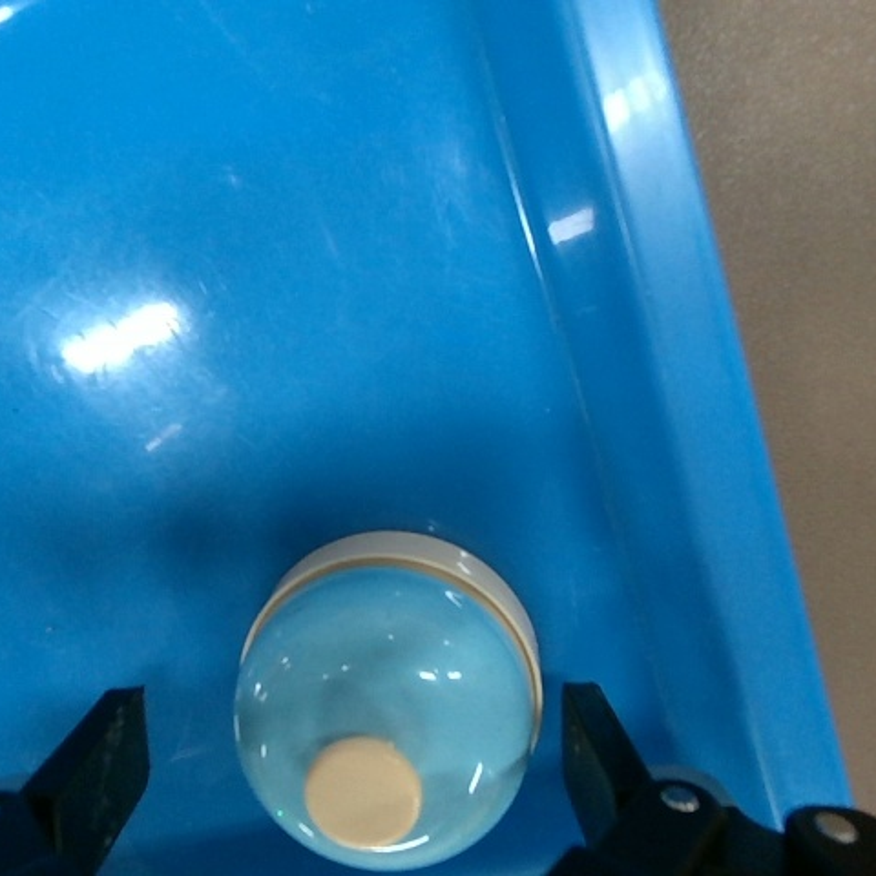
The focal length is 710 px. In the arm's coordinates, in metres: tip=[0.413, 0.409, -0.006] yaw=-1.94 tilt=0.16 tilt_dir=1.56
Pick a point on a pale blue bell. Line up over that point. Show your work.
Pale blue bell: pixel (387, 721)
Spot straight below the gripper: (353, 697)
Error right in the picture ≈ 0.014 m
Error up in the picture ≈ 0.017 m (as if seen from straight overhead; perspective puts the point's pixel below the landing spot)
Picture right, in the arm's axes = (cos(yaw), sin(yaw)) = (cos(-1.94), sin(-1.94)) = (-0.361, -0.933)
Picture up, in the arm's axes = (-sin(yaw), cos(yaw)) = (0.933, -0.361)
Move = error right × picture right + error up × picture up = 0.014 × (-0.361, -0.933) + 0.017 × (0.933, -0.361) = (0.011, -0.019) m
Target = tip + move = (0.413, 0.409) + (0.011, -0.019) = (0.424, 0.390) m
Length of the move = √(0.011² + (-0.019)²) = 0.022 m
Lined up before the move (within 0.02 m)? 0.022 ≥ 0.02, so no
